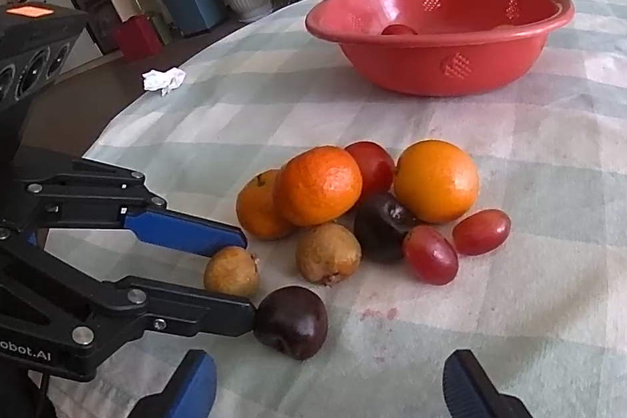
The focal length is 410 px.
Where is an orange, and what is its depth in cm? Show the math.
Location: (434, 183)
Opposite edges: (403, 151), (468, 209)
Apparent span = √((468 - 403)² + (209 - 151)²) = 87 px
Physical span ≈ 3.9 cm
Distance from the camera = focal length × physical span / apparent span = 410 × 3.9 / 87 = 18.4 cm
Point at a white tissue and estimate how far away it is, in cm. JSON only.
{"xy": [156, 81], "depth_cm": 39.2}
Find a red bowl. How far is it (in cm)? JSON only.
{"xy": [467, 44], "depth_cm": 18.8}
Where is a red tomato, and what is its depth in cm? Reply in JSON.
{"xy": [375, 161], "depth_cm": 19.2}
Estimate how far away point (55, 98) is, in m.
2.841
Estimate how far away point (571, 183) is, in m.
0.183
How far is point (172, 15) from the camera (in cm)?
228.2
